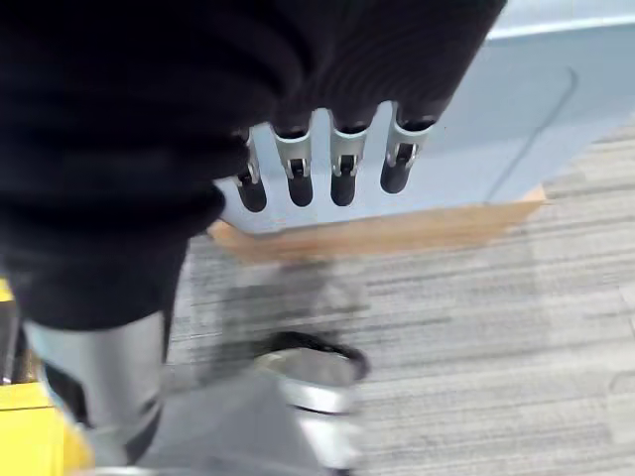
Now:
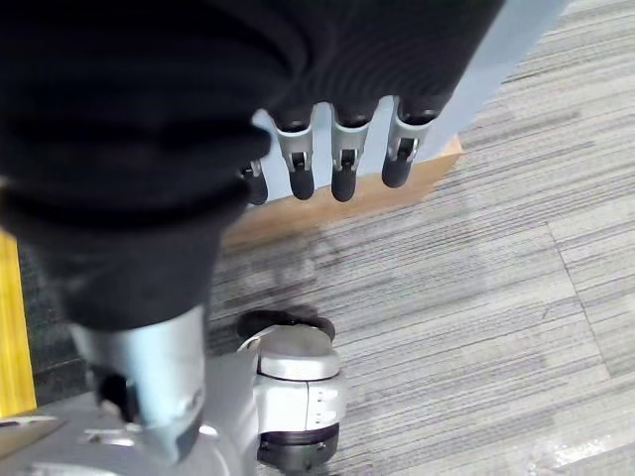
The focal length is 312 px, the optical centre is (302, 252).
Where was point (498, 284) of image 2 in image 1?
[564, 342]
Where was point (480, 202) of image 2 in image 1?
[549, 255]
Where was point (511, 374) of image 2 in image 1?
[573, 443]
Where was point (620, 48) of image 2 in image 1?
out of view
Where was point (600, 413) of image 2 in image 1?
out of view
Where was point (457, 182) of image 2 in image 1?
[525, 233]
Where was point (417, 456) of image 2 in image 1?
out of view
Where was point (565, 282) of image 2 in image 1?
[633, 352]
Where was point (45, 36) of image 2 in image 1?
on the gripper
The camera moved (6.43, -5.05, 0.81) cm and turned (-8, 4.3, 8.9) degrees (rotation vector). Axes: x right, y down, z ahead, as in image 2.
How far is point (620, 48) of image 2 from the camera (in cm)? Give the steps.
In image 1: out of view, so can't triangulate
Depth by eye ≈ 65.4 cm
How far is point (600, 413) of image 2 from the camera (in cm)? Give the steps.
In image 1: out of view, so can't triangulate
Depth by eye ≈ 54.6 cm
